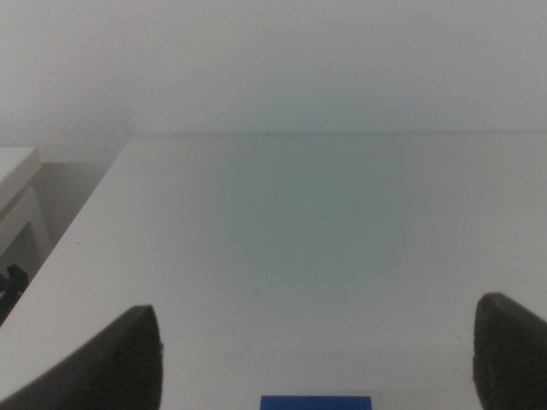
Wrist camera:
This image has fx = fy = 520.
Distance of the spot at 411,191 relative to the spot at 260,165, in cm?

16.9 cm

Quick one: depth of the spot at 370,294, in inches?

14.8 in

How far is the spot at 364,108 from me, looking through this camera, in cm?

61.7 cm

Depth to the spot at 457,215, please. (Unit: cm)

46.3 cm

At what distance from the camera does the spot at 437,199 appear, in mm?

491 mm

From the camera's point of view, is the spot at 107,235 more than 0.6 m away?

No

